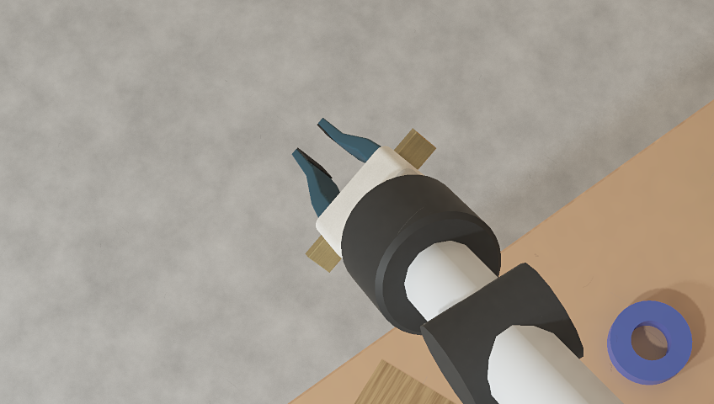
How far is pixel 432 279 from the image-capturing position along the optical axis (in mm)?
776

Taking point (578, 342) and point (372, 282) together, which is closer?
point (578, 342)

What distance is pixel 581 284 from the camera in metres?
1.26

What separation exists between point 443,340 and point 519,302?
4.0cm

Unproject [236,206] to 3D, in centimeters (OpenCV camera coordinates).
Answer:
(-17.0, 0.7, 217.4)

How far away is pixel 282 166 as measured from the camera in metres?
2.19

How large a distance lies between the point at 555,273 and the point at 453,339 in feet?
1.80

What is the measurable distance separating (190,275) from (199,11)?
39.7 centimetres

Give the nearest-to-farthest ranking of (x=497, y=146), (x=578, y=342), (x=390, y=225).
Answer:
(x=578, y=342)
(x=390, y=225)
(x=497, y=146)

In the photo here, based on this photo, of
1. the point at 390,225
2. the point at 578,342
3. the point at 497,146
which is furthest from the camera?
the point at 497,146

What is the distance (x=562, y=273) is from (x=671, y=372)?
0.12 metres

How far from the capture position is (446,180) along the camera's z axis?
2178mm

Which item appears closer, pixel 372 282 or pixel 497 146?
pixel 372 282

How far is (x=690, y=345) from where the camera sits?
122.2 centimetres

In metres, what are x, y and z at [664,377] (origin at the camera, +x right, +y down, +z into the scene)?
(0.242, 0.138, 1.215)

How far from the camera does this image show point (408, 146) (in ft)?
2.88

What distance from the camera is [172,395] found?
6.892ft

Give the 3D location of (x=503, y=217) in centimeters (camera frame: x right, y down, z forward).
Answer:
(20.4, 2.2, 216.1)

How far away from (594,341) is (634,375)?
0.05m

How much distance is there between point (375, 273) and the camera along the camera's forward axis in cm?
79.5

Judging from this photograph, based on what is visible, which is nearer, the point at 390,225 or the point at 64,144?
the point at 390,225

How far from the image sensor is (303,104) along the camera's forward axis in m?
2.21

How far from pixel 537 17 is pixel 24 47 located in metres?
0.75
